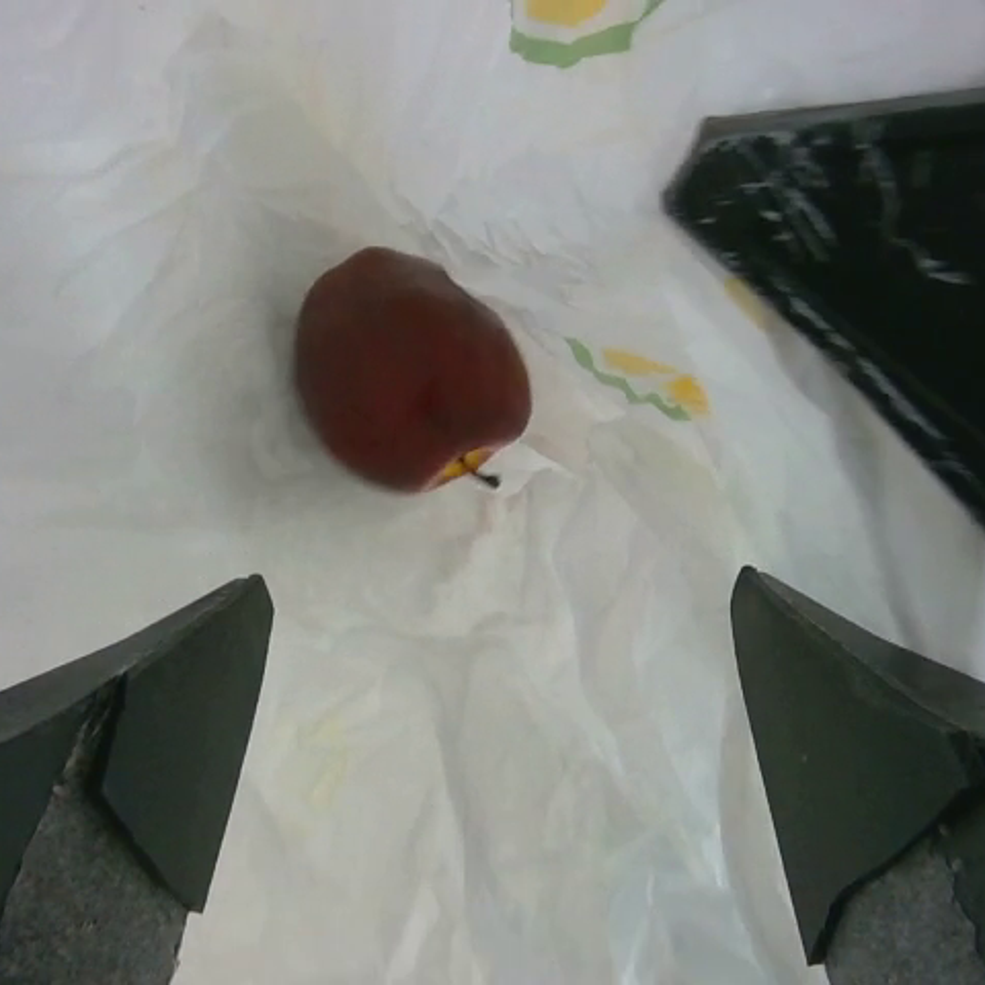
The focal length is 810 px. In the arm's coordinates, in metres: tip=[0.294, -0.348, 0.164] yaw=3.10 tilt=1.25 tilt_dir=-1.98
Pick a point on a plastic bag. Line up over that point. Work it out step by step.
Plastic bag: pixel (177, 237)
Where the gripper would land: (497, 596)
Gap right in the picture ≈ -0.003 m
Gap up in the picture ≈ 0.130 m
Picture right, in the arm's axes = (cos(yaw), sin(yaw)) = (cos(3.10), sin(3.10)) = (-0.999, 0.042)
Picture up, in the arm's axes = (-sin(yaw), cos(yaw)) = (-0.042, -0.999)
Move = gap right × picture right + gap up × picture up = -0.003 × (-0.999, 0.042) + 0.130 × (-0.042, -0.999) = (-0.002, -0.130) m
New position = tip + move = (0.294, -0.348) + (-0.002, -0.130) = (0.292, -0.478) m
Distance to move = √((-0.002)² + (-0.130)²) = 0.130 m
Lined up before the move (within 0.02 m)? 0.130 ≥ 0.02, so no
